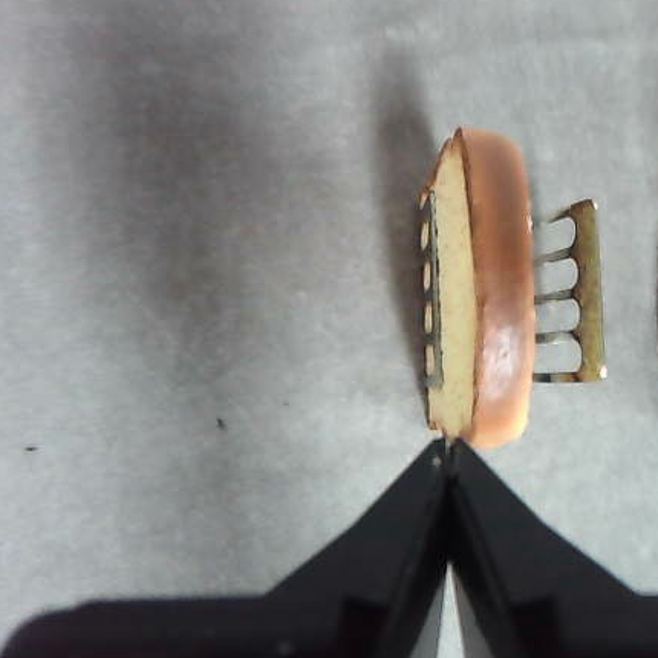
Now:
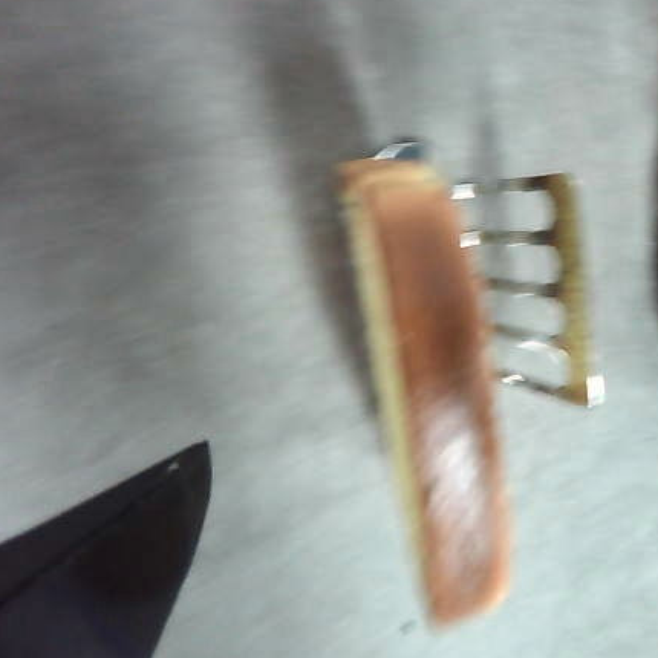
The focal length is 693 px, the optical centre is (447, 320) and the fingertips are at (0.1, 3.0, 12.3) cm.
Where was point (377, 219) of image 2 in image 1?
[463, 144]
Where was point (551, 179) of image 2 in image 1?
[576, 208]
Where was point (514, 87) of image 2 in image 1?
[553, 162]
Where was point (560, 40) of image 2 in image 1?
[589, 135]
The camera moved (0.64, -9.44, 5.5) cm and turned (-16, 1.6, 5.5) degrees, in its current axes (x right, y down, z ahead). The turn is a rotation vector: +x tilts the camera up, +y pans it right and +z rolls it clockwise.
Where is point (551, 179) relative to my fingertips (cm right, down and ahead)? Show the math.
Match in image 1: (576, 208)
Lens distortion: small
Corrected for the turn = (576, 208) rotated by (16, -1.6, -5.5) degrees = (545, -17)
Shift in y = -17 - 179 = -196 px
Pixels from centre = -17 - 320 = -337 px
Depth = (focal length * move down - pixels from centre * move ahead) / shift = (693 * (-9.44) - (-337) * 5.5) / (-196) = (-6541.92 - (-1853.5)) / (-196) = -4688.42 / (-196) = 23.9 cm
Right of the camera = (x - centre x) * depth / focal length = (551 - 447) * 23.9 / 693 = 3.6 cm
Down from the camera = (y - centre y) * depth / focal length = (179 - 320) * 23.9 / 693 = -4.9 cm
Offset = (right, down, depth) - fingertips = (3.6, -4.9, 23.9) - (0.1, 3.0, 12.3) = (3.5, -7.9, 11.6) cm
Between the fingers? no
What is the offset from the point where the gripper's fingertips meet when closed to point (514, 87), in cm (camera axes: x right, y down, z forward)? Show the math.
Match in image 1: (553, 162)
Lens distortion: small
Corrected for the turn = (553, 162) rotated by (16, -1.6, -5.5) degrees = (517, -70)
Shift in y = -70 - 87 = -157 px
Pixels from centre = -70 - 320 = -390 px
Depth = (focal length * move down - pixels from centre * move ahead) / shift = (693 * (-9.44) - (-390) * 5.5) / (-157) = (-6541.92 - (-2145)) / (-157) = -4396.92 / (-157) = 28.0 cm
Right of the camera = (x - centre x) * depth / focal length = (514 - 447) * 28.0 / 693 = 2.7 cm
Down from the camera = (y - centre y) * depth / focal length = (87 - 320) * 28.0 / 693 = -9.4 cm
Offset = (right, down, depth) - fingertips = (2.7, -9.4, 28.0) - (0.1, 3.0, 12.3) = (2.6, -12.4, 15.7) cm
Between the fingers? no
